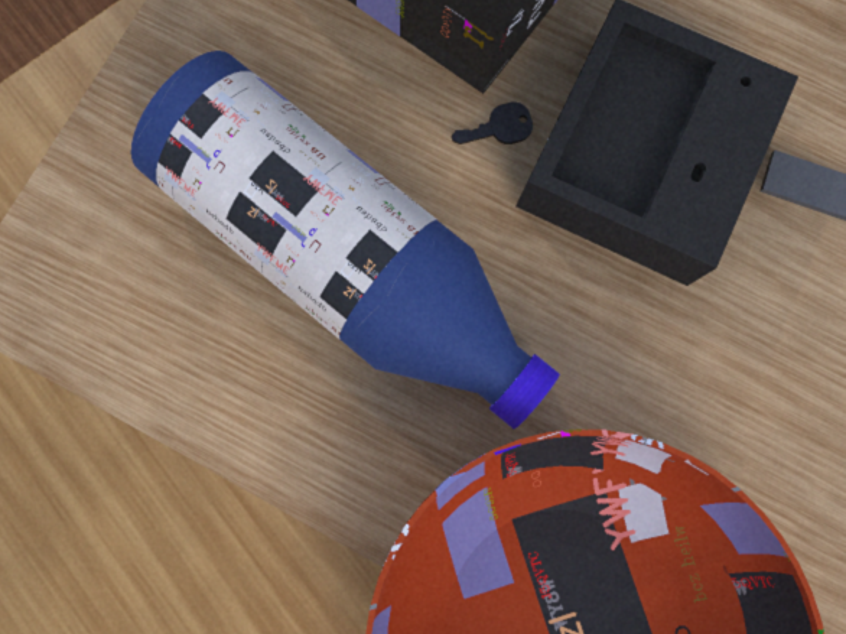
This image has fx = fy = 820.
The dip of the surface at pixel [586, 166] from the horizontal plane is 0 deg.
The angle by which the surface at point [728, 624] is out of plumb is 47 deg.
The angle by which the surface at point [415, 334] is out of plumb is 51 deg.
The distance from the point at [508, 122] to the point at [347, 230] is 12.1 centimeters.
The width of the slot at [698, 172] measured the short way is 0.5 centimeters.
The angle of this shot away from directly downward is 11 deg.
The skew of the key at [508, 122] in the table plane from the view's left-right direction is 16 deg.
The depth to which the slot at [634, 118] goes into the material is 1.0 centimeters.
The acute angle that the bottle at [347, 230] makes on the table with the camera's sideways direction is 40 deg.
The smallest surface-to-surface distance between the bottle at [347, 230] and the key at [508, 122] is 5.1 centimeters.
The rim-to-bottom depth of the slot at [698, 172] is 0.7 centimeters.
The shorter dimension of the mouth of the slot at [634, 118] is 4.4 centimeters.
